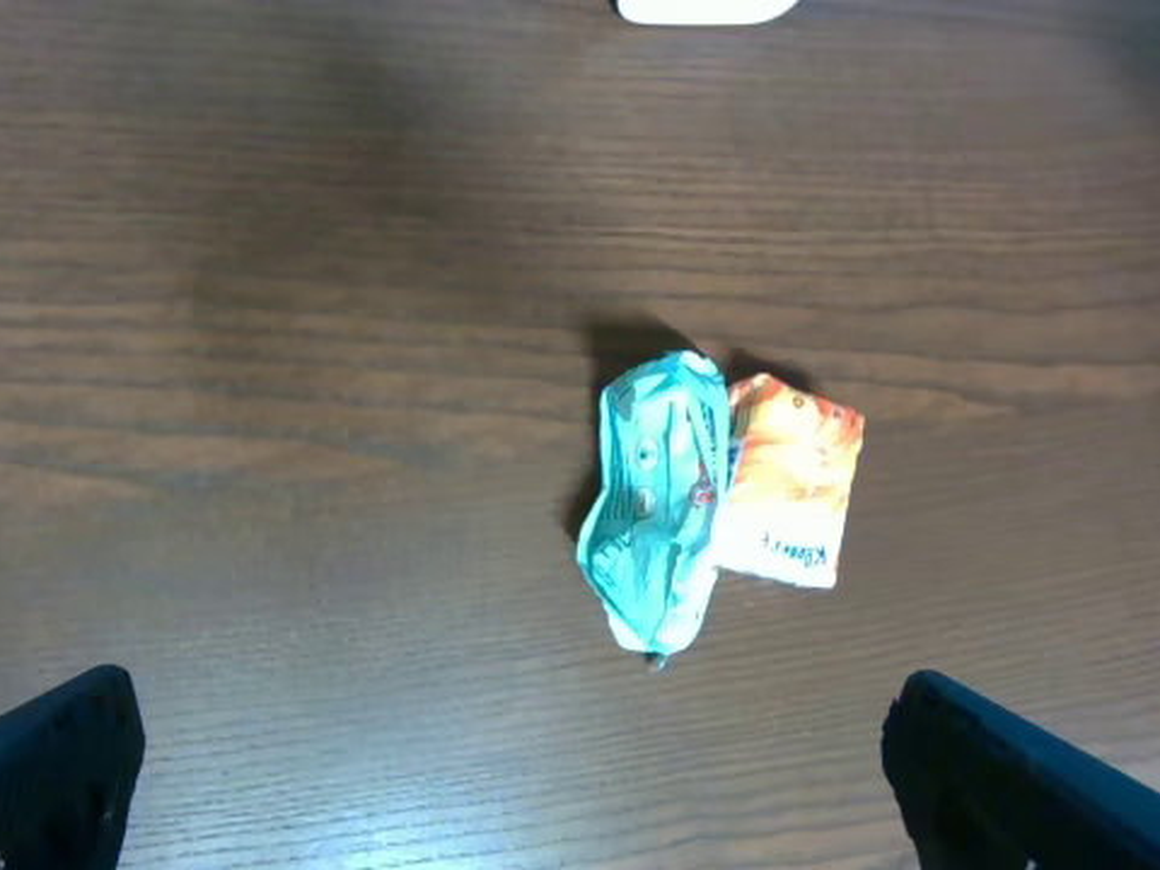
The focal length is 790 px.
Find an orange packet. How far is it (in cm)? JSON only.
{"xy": [791, 479], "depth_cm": 29.8}
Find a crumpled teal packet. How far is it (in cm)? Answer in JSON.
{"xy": [653, 506], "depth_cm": 29.1}
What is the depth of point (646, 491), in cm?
29.3
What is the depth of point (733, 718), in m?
0.317
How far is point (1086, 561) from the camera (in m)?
0.368
